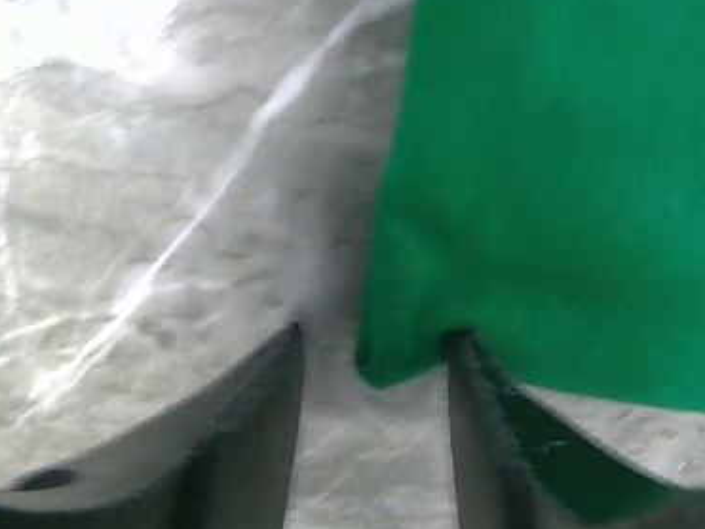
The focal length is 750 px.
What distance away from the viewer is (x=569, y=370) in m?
0.152

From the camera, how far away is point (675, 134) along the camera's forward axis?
4.74 inches

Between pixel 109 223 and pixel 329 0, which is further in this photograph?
pixel 109 223

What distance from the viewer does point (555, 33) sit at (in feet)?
0.373

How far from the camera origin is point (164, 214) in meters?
0.135

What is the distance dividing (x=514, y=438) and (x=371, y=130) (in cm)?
6.1

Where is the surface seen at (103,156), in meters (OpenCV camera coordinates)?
(-0.042, -0.018, 0.129)

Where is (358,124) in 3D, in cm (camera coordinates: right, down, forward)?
(0.1, -2.4, 12.7)

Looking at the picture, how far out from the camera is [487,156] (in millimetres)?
127

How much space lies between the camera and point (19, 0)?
0.375 ft

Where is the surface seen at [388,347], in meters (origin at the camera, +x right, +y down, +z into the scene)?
(0.007, 0.017, 0.151)

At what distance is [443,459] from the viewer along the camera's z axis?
174 millimetres

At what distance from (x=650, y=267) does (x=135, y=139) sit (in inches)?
3.75

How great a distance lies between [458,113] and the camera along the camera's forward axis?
0.404 ft

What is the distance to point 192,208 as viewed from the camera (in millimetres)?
135

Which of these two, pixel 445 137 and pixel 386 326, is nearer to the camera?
pixel 445 137

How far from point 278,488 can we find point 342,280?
0.041m

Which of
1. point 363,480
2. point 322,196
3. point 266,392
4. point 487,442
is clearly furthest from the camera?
point 363,480

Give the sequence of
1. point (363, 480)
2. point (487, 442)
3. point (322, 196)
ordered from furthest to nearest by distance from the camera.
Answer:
point (363, 480)
point (322, 196)
point (487, 442)

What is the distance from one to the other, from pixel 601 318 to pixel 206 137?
83mm

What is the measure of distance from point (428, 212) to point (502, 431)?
0.052 metres

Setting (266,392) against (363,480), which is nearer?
(266,392)

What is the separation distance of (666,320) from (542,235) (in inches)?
1.32
